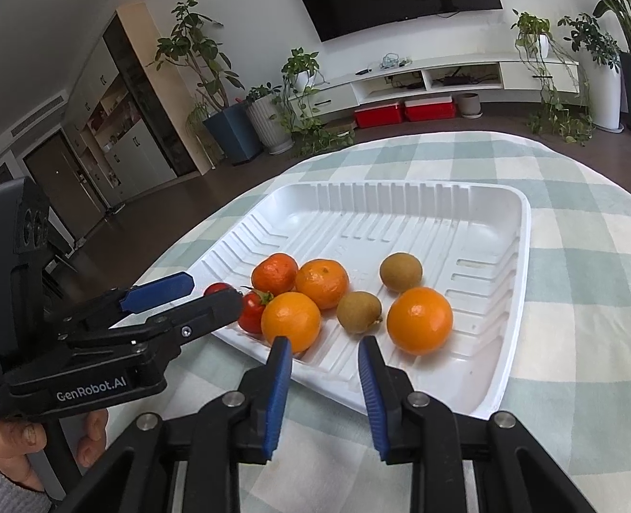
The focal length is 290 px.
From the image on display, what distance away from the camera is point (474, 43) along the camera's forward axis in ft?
4.520

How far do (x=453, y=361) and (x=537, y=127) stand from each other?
5.990 ft

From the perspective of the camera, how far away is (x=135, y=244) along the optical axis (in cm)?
228.9

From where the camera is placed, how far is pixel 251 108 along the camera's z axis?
2.114m

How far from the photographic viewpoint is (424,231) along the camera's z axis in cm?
23.8

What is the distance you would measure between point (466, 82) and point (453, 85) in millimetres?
102

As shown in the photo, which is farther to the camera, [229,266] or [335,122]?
[335,122]

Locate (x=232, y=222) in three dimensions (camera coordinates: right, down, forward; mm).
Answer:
(-117, -48, 396)

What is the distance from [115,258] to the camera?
7.588 ft

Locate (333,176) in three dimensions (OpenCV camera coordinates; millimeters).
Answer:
(24, -109, 390)

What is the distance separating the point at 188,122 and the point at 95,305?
309.1cm

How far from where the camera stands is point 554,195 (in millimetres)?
204

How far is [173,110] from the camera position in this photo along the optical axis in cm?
249.1

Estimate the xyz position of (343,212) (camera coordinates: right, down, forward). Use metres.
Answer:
(0.029, -0.047, 0.309)

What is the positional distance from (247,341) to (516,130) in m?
1.838

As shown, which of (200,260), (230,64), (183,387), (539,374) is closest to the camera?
(539,374)

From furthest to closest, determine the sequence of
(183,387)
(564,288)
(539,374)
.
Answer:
1. (183,387)
2. (564,288)
3. (539,374)

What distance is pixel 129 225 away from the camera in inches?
116.96

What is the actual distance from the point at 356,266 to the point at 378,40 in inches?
85.02

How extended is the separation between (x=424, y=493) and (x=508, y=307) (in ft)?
0.376

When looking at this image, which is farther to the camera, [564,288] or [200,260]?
[200,260]

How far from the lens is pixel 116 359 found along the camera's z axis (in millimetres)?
90

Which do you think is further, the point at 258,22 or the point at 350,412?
the point at 258,22
